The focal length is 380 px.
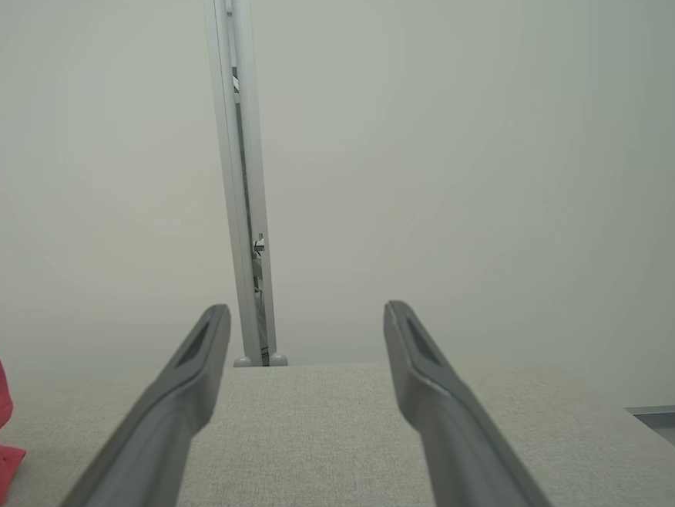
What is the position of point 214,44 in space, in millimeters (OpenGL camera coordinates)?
(-209, 355, -620)

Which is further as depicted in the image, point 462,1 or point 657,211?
point 657,211

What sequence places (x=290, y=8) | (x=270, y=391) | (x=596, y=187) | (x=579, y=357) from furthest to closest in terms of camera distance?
1. (x=579, y=357)
2. (x=596, y=187)
3. (x=290, y=8)
4. (x=270, y=391)

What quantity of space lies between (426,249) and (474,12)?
1.338 feet

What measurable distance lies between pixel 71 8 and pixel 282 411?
28.62 inches

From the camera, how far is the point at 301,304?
0.754m

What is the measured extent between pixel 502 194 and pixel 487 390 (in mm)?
399

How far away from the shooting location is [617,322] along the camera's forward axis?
801 mm

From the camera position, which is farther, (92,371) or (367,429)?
(92,371)

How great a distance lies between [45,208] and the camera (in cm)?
66.4

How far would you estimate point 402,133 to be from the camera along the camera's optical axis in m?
0.685

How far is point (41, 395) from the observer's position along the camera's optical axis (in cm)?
41.7

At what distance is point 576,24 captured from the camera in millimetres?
655

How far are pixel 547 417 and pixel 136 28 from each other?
0.803 meters

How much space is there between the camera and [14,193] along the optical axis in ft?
2.136

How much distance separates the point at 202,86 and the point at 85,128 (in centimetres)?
22.7

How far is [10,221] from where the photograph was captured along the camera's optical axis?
663 millimetres

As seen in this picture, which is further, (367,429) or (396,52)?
(396,52)

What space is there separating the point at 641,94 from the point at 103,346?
1.113m

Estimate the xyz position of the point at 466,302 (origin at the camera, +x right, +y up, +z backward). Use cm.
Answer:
(24.8, -9.6, -77.2)

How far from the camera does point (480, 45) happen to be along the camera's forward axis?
65.6 cm

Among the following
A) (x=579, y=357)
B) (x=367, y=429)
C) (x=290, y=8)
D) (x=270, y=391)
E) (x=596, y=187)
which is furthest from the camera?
(x=579, y=357)

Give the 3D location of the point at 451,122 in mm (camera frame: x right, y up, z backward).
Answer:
(198, 230, -685)
